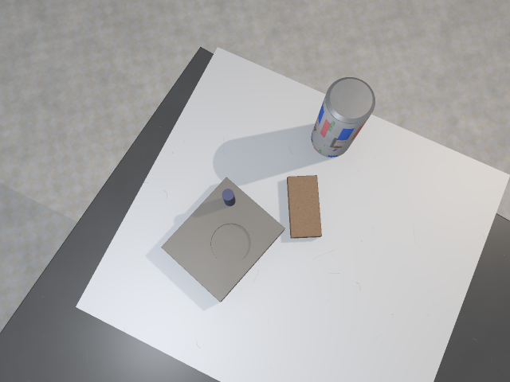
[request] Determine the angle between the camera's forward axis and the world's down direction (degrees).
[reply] 12
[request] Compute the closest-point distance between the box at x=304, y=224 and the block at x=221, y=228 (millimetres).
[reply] 7
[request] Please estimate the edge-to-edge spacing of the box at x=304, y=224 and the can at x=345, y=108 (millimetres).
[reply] 31
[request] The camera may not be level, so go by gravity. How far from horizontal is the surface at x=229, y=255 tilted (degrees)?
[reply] 0
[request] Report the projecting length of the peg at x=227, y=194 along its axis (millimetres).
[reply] 40
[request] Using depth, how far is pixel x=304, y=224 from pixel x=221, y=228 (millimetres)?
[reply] 104
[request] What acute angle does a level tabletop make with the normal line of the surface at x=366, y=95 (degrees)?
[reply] 90
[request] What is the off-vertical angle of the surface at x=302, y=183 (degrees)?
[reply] 90
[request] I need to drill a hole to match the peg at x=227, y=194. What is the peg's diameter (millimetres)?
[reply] 14
